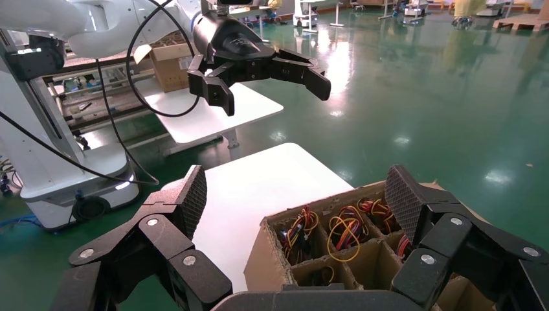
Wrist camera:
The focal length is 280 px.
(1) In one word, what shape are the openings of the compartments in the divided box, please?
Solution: Rectangular
(2) Is point (384, 134) further back in the scene than point (248, 204)? Reply YES or NO.
Solution: YES
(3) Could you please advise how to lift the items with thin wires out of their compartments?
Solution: Lift them slowly and gently so the wires don't snag or get pulled loose.
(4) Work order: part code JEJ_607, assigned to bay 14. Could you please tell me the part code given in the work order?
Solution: JEJ_607
(5) How far apart are point (242, 205) and the white table seen at (258, 188) in real space, point to point? A rough figure will do. Reply in plain English.
Solution: 9cm
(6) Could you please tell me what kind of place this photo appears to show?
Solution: A factory or workshop
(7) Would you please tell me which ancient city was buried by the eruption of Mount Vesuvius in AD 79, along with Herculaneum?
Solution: Pompeii
